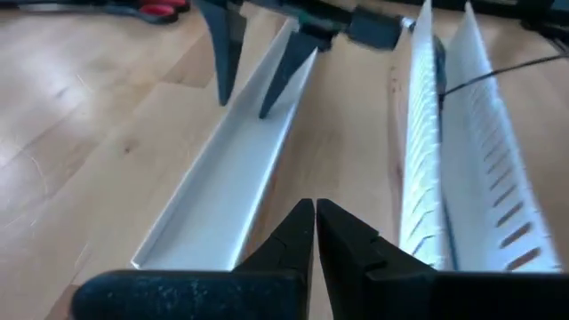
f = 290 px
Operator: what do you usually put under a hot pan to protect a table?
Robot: a trivet
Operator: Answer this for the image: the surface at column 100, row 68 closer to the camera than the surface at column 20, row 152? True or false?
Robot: false
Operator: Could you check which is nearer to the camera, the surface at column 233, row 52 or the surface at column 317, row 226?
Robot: the surface at column 317, row 226
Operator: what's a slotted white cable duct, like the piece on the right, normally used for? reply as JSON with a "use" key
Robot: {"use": "routing and covering electrical wires"}
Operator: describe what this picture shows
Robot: A wooden table with a long white channel and a slotted white duct on it, with a second black robotic gripper reaching in from the top and the camera's own dark gripper at the bottom.
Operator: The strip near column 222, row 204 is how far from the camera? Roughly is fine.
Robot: approximately 19 centimeters
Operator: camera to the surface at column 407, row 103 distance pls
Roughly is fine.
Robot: approximately 28 centimeters
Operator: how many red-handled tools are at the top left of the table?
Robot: just one
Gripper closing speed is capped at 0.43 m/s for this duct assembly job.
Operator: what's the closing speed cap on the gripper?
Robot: 0.43 m/s
